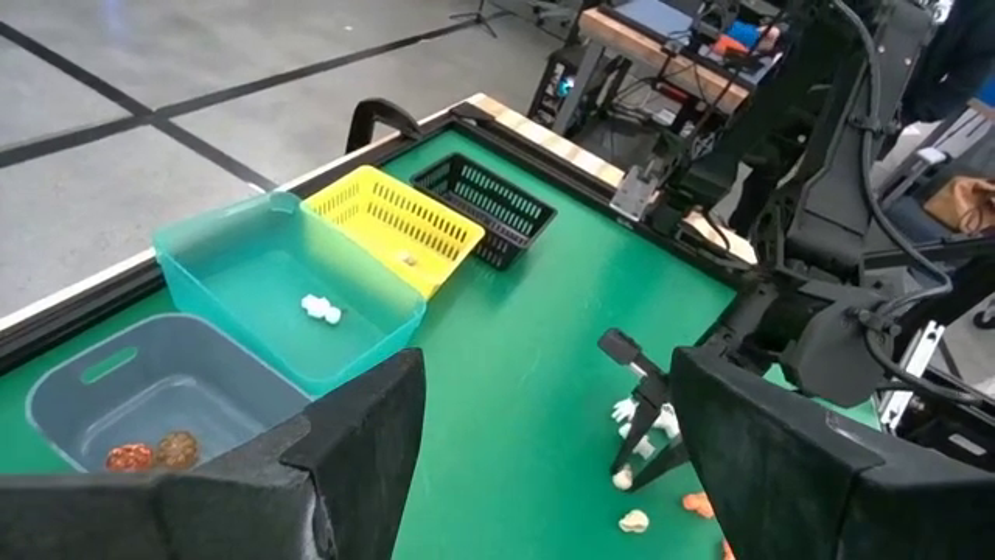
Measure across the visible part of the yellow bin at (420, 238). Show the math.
Real size ≈ 15.5 cm
Edges: (341, 178), (457, 265)
Size in the image = √((457 − 341)² + (265 − 178)²) = 145 px
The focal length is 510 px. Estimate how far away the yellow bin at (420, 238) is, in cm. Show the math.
Depth = focal length × real size / size in the image = 510 × 15.5 / 145 = 54.5 cm
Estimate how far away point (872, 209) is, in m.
0.373
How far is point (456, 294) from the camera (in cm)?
55.4
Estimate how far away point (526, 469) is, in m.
0.432
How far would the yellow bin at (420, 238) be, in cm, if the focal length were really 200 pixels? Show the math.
Depth = focal length × real size / size in the image = 200 × 15.5 / 145 = 21.4 cm
